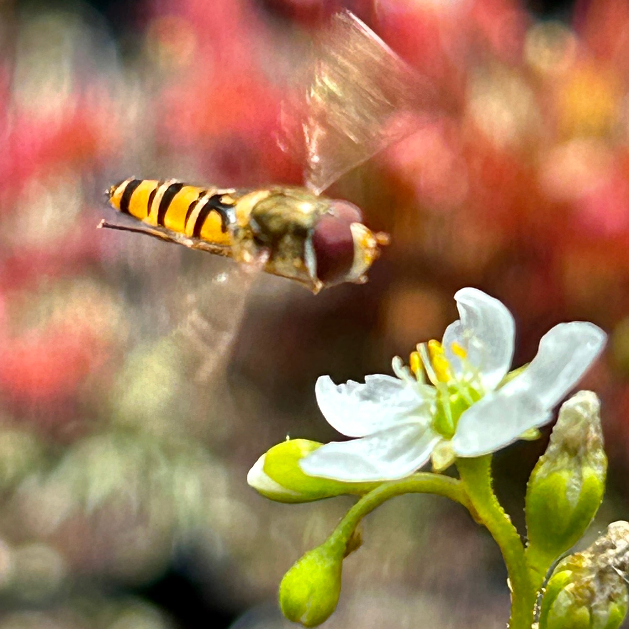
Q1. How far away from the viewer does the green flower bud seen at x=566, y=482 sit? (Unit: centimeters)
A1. 4.0 centimeters

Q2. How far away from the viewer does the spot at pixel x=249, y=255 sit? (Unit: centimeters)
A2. 5.5 centimeters

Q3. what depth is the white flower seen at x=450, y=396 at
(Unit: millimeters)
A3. 45 millimeters

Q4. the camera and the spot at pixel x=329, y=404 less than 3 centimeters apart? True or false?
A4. false

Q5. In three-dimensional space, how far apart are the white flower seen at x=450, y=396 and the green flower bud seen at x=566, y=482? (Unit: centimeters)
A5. 0.6 centimeters

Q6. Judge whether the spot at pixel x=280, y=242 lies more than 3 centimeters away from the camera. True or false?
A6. true

